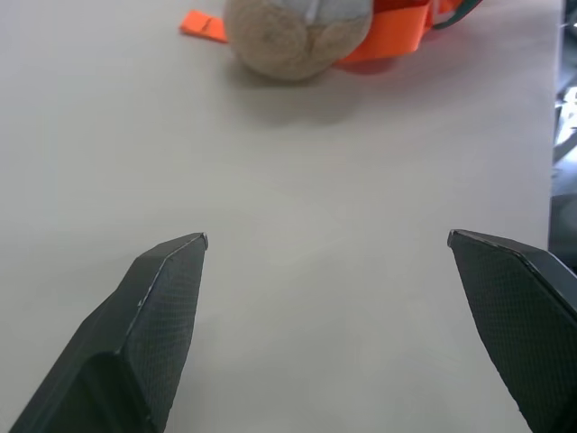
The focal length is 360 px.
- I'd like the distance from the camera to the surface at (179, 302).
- 7.8 cm
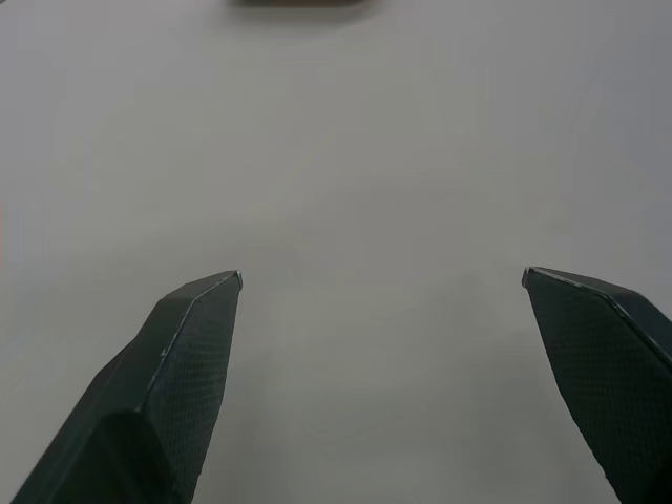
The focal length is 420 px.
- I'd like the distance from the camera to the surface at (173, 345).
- 6.4 cm
